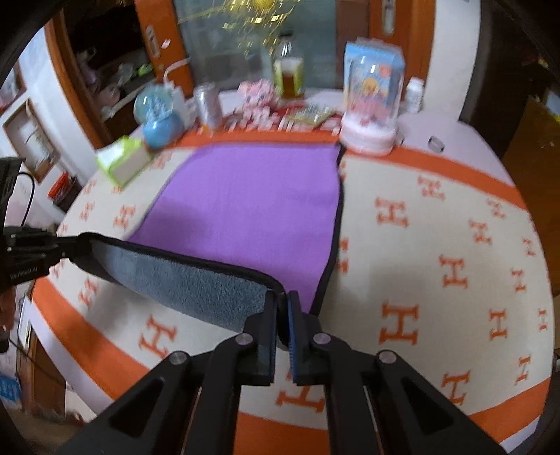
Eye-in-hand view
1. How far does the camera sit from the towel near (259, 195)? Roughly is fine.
~290 mm
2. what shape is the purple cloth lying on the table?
it's roughly rectangular, though part of it is hidden by the folded-over section.
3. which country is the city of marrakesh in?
marrakesh is in morocco.
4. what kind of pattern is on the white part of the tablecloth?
it has rows of small orange motifs that look a bit like written characters or symbols.
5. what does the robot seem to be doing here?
it looks like it's folding or spreading out a cloth on the table.
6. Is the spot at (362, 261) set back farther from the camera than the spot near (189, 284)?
Yes
